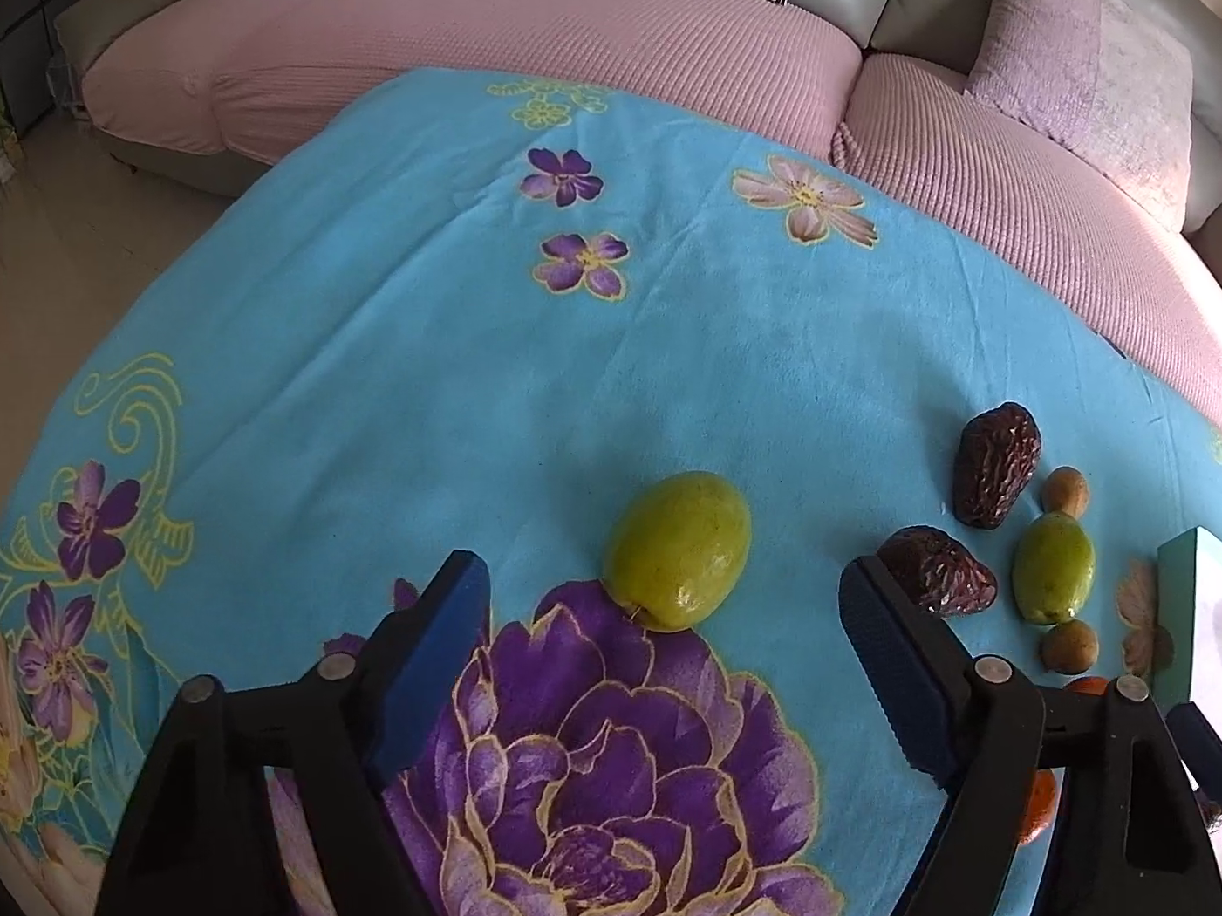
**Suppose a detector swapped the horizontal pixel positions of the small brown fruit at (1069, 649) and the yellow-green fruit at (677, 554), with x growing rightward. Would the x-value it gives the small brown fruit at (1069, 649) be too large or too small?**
too small

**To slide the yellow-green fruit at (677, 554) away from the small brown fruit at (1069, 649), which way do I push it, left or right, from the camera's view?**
left

